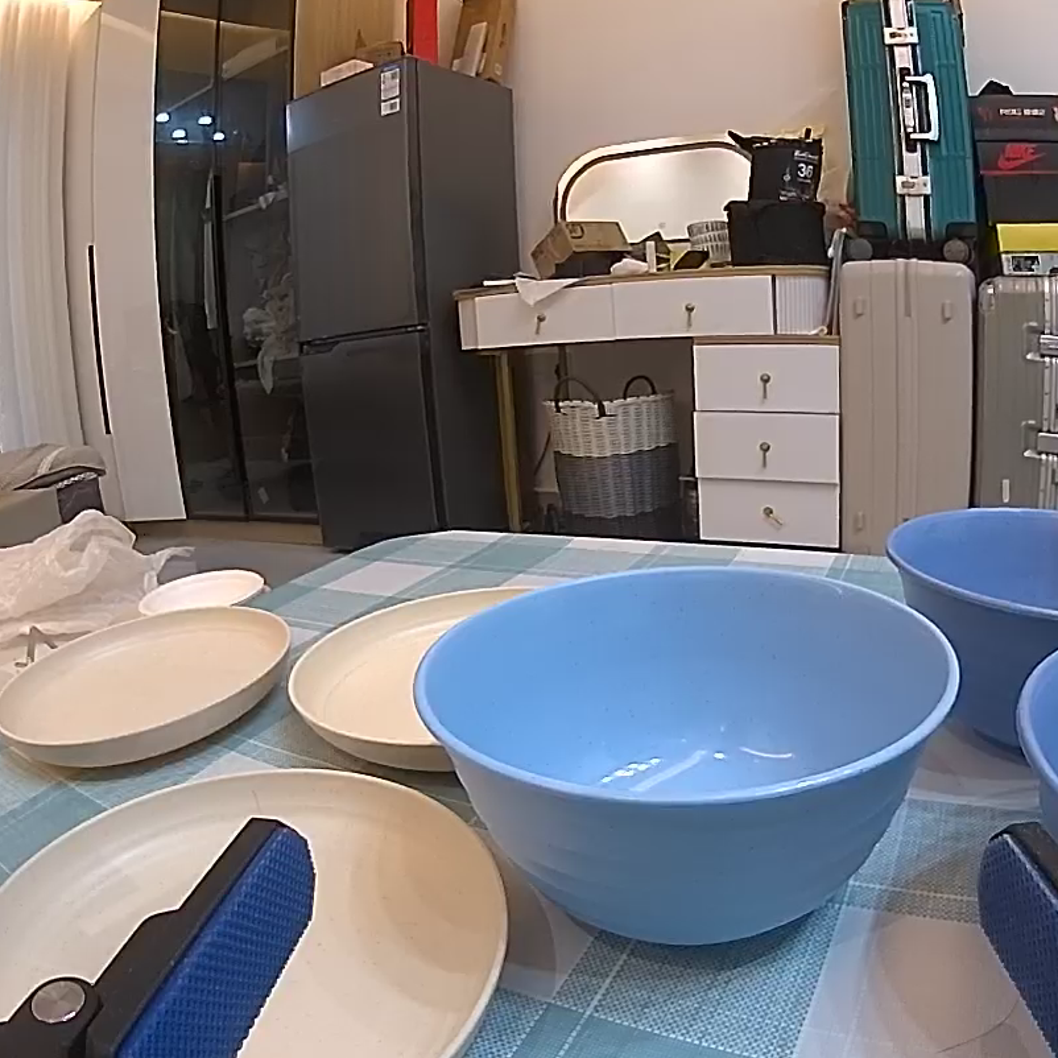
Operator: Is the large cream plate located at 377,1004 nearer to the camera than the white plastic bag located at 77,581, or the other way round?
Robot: large cream plate
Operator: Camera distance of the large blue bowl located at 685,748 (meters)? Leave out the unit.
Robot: 0.346
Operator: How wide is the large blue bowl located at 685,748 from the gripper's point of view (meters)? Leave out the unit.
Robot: 0.129
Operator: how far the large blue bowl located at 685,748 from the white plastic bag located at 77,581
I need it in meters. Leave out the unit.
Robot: 0.910
